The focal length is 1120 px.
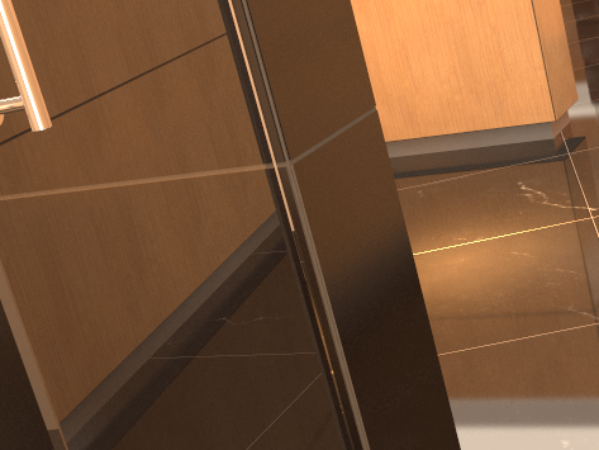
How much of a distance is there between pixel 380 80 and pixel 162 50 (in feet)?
13.4

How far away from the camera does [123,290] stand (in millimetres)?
1634

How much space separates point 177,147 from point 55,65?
328 millimetres

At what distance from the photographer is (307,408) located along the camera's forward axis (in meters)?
2.17

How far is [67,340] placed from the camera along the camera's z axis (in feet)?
4.91

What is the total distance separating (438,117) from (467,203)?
0.99 m

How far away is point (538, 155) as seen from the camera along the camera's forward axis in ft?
17.4

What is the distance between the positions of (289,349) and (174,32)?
0.63 meters

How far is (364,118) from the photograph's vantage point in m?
2.46

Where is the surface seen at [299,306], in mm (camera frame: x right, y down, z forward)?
(1, 158, 2207)

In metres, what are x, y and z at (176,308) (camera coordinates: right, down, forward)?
(-0.19, 0.13, 1.76)

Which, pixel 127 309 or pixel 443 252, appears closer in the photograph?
pixel 127 309

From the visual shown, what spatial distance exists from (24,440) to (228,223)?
46.2 inches

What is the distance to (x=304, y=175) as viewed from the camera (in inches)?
87.9

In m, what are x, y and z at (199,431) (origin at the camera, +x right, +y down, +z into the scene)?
(-0.15, 0.32, 1.78)

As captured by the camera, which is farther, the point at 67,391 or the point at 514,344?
the point at 514,344

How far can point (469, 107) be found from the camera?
5642mm

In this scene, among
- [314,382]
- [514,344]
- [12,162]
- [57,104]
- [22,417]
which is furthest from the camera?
[514,344]

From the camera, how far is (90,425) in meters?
1.52

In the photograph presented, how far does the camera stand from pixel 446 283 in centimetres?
402

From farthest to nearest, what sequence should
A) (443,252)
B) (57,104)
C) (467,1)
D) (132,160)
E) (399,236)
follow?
(467,1) > (443,252) > (399,236) > (132,160) > (57,104)

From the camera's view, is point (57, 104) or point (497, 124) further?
point (497, 124)

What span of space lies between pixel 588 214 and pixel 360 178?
7.01 ft
